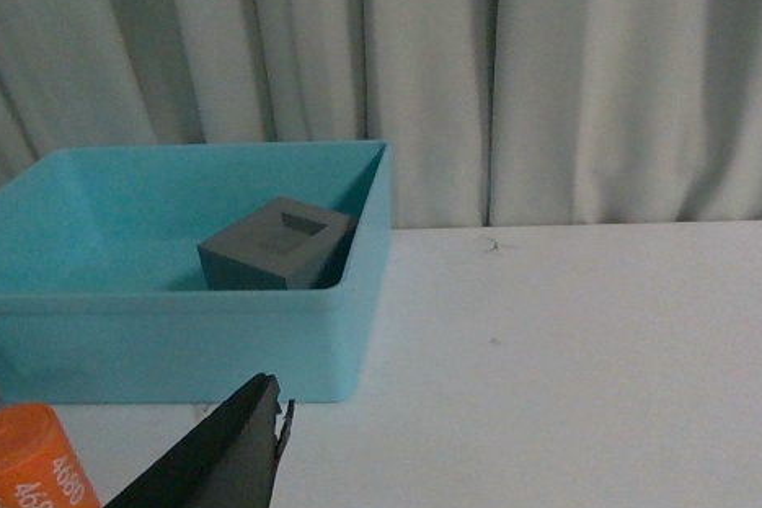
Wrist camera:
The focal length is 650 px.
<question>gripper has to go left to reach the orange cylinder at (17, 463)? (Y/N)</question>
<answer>Y</answer>
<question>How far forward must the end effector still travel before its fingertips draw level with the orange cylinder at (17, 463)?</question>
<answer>14 centimeters</answer>
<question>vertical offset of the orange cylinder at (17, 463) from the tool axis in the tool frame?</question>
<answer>down: 19 centimeters</answer>
